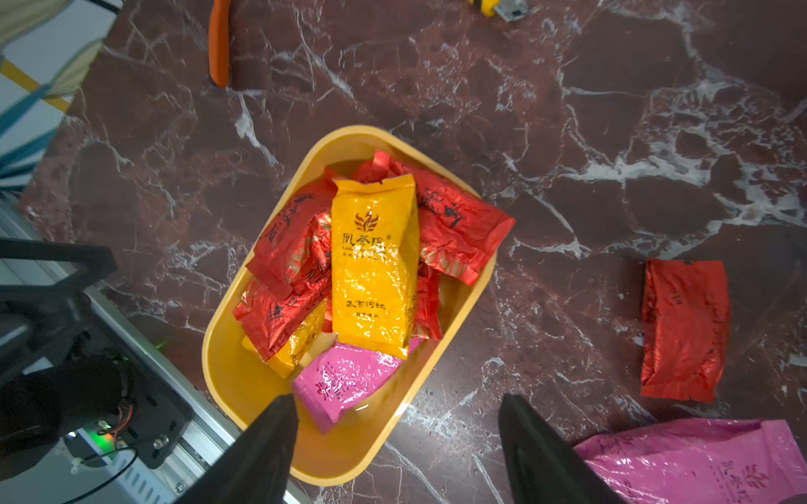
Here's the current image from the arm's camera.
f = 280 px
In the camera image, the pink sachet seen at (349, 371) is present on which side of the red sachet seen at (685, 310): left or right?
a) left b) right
a
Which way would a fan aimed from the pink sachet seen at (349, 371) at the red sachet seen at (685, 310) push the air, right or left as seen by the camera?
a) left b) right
b
